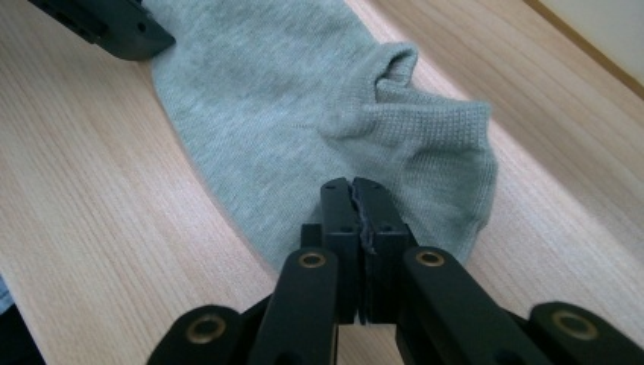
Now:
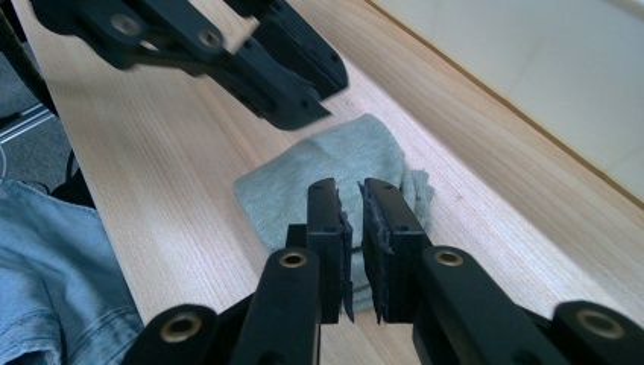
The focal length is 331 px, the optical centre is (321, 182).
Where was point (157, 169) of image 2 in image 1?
[21, 94]
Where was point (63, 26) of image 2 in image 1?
moved
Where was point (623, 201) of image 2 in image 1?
out of view
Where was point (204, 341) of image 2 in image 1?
on the gripper
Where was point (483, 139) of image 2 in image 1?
[472, 36]
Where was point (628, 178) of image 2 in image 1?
out of view
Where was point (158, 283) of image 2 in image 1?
[35, 250]
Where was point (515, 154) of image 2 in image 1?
[514, 56]
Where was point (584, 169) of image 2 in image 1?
[606, 75]
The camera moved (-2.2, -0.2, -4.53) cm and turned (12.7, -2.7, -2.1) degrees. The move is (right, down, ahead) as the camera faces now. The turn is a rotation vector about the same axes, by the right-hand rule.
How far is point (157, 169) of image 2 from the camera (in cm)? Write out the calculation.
In image 1: (21, 94)
Lens distortion: small
Corrected for the turn = (21, 94) rotated by (-12.7, 2.7, 2.1) degrees = (60, 161)
Disparity in x = 60 - 157 = -97 px
Pixels from centre = 60 - 321 = -261 px
Depth = (focal length * move right - pixels from centre * move ahead) / disparity = (331 * (-2.2) - (-261) * (-4.53)) / (-97) = (-728.2 - 1182.33) / (-97) = -1910.53 / (-97) = 19.7 cm
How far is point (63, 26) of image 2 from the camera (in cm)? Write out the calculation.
In image 1: it moved, so can't triangulate
Depth ~ 9.9 cm
